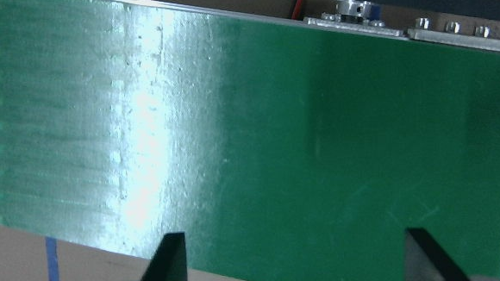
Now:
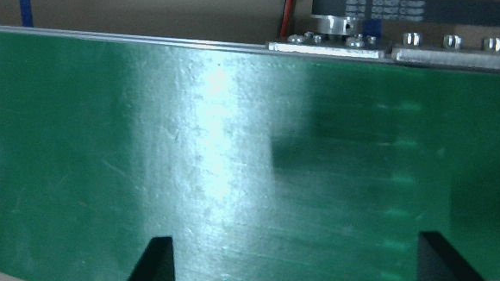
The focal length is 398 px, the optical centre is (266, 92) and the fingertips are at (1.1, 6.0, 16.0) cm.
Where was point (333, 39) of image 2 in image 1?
[349, 19]
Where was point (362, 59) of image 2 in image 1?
[386, 36]
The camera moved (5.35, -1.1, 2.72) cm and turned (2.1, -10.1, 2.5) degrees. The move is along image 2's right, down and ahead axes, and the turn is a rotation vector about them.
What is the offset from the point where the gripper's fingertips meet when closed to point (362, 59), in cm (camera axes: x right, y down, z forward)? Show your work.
Match in image 1: (386, 36)
Lens distortion: small
Without the rotation = (386, 36) rotated by (-2.1, 10.1, -2.5) degrees = (464, 40)
Shift in x = 464 - 362 = 102 px
Pixels from centre = 464 - 266 = 198 px
Depth = (focal length · move right - pixels from centre · move ahead) / shift = (398 · 5.35 - 198 · 2.72) / 102 = (2129.3 - 538.56) / 102 = 1590.74 / 102 = 15.6 cm
Right of the camera = (x - centre x) · depth / focal length = (362 - 266) · 15.6 / 398 = 3.8 cm
Down from the camera = (y - centre y) · depth / focal length = (59 - 92) · 15.6 / 398 = -1.3 cm
Offset = (right, down, depth) - fingertips = (3.8, -1.3, 15.6) - (1.1, 6.0, 16.0) = (2.7, -7.3, -0.4) cm
If I closed now, would that point be between the fingertips? no
